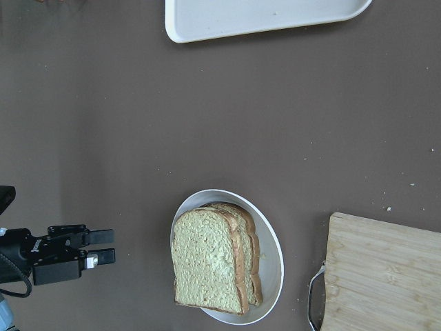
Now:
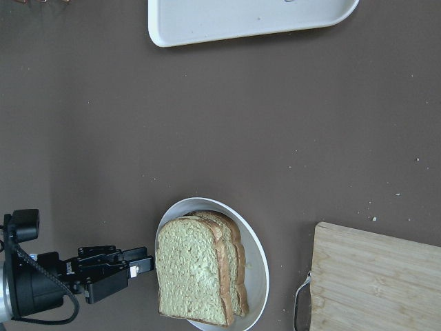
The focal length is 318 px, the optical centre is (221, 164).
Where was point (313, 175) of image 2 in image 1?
[328, 166]
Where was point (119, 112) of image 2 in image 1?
[135, 107]
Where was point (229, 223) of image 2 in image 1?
[244, 214]
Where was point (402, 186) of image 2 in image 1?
[417, 176]
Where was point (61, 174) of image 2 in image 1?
[77, 169]
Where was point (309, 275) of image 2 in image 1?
[323, 264]
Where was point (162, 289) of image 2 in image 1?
[178, 279]
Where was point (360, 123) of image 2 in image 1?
[375, 115]
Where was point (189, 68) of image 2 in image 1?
[205, 63]
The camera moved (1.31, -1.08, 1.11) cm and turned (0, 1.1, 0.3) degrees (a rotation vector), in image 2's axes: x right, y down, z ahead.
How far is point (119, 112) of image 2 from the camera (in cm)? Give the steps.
Same point in image 1: (135, 107)
Lens distortion: small
Without the rotation = (135, 107) rotated by (0, -1.1, -0.3) degrees = (128, 107)
Parallax in x = 128 - 119 = 9 px, too small to triangulate
Depth ≈ 56.9 cm
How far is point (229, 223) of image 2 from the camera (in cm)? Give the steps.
Same point in image 1: (244, 214)
Lens distortion: small
Without the rotation = (244, 214) rotated by (0, -1.1, -0.3) degrees = (238, 214)
Parallax in x = 238 - 229 = 9 px, too small to triangulate
Depth ≈ 43.6 cm
